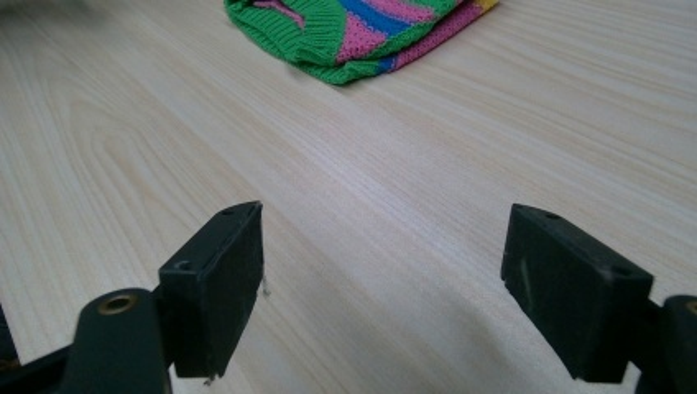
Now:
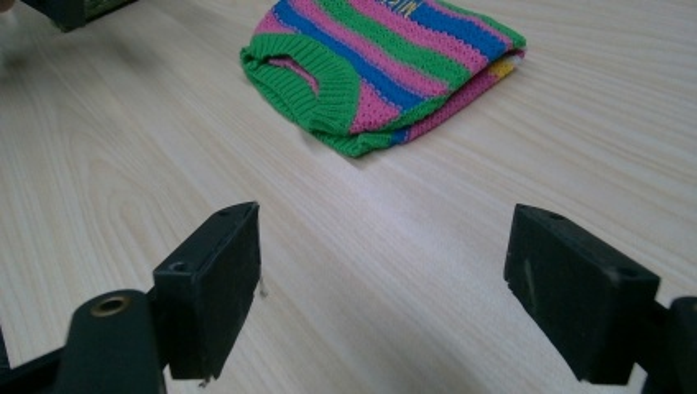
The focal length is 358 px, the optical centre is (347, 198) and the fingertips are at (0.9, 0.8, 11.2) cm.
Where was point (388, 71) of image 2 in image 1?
[374, 4]
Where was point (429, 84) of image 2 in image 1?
[415, 11]
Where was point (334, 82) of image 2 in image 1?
[321, 15]
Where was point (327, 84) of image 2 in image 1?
[314, 16]
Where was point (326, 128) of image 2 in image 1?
[313, 58]
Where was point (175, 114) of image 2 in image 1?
[158, 57]
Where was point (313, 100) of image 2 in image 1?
[299, 35]
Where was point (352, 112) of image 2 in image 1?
[339, 40]
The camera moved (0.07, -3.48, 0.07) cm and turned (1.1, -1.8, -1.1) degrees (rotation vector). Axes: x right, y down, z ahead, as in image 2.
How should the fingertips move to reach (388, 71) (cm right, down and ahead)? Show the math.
Match in image 1: (374, 4)
Lens distortion: small
With the camera's turn undone = (374, 4) rotated by (-1.1, 1.8, 1.1) degrees = (389, 13)
Parallax in y = 13 - 71 = -58 px
Pixels from centre = 13 - 198 = -185 px
Depth = (focal length * move down - pixels from centre * move ahead) / parallax = (358 * (-3.48) - (-185) * 0.07) / (-58) = (-1245.84 - (-12.95)) / (-58) = -1232.89 / (-58) = 21.3 cm
Right of the camera = (x - centre x) * depth / focal length = (388 - 347) * 21.3 / 358 = 2.4 cm
Down from the camera = (y - centre y) * depth / focal length = (71 - 198) * 21.3 / 358 = -7.6 cm
Offset = (right, down, depth) - fingertips = (2.4, -7.6, 21.3) - (0.9, 0.8, 11.2) = (1.5, -8.4, 10.1) cm
Between the fingers? no
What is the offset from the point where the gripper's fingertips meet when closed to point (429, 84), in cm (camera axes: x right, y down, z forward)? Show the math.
Match in image 1: (415, 11)
Lens distortion: small
With the camera's turn undone = (415, 11) rotated by (-1.1, 1.8, 1.1) degrees = (430, 20)
Parallax in y = 20 - 84 = -64 px
Pixels from centre = 20 - 198 = -178 px
Depth = (focal length * move down - pixels from centre * move ahead) / parallax = (358 * (-3.48) - (-178) * 0.07) / (-64) = (-1245.84 - (-12.46)) / (-64) = -1233.38 / (-64) = 19.3 cm
Right of the camera = (x - centre x) * depth / focal length = (429 - 347) * 19.3 / 358 = 4.4 cm
Down from the camera = (y - centre y) * depth / focal length = (84 - 198) * 19.3 / 358 = -6.1 cm
Offset = (right, down, depth) - fingertips = (4.4, -6.1, 19.3) - (0.9, 0.8, 11.2) = (3.5, -6.9, 8.1) cm
Between the fingers? no
